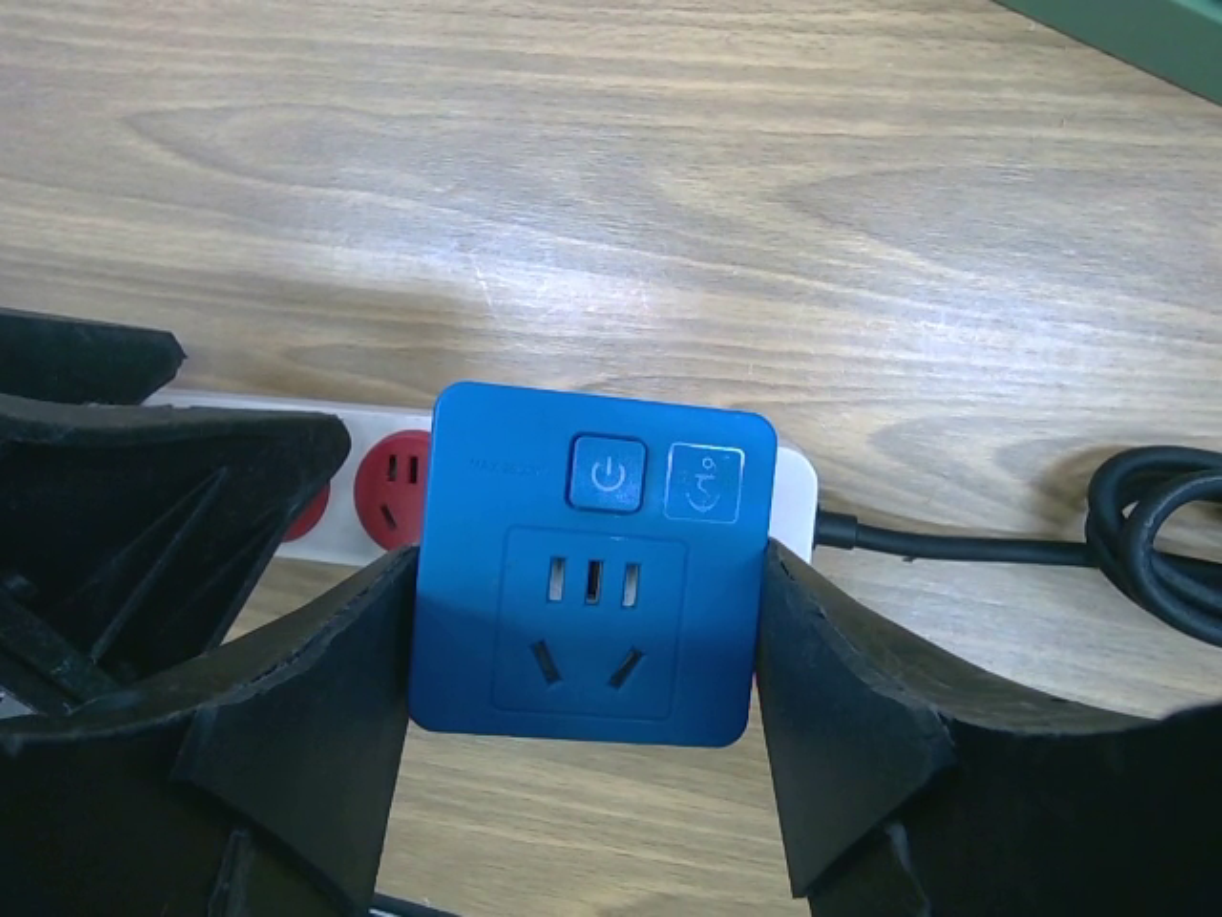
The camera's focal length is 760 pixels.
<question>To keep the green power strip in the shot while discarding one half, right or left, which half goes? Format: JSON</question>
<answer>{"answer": "left"}</answer>
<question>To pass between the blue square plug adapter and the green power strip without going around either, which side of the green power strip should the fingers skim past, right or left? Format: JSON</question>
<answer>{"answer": "left"}</answer>
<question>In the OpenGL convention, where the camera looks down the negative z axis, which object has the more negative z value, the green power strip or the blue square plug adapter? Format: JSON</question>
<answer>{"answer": "the green power strip"}</answer>
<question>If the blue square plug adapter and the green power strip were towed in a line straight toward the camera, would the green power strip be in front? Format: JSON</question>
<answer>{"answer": "no"}</answer>
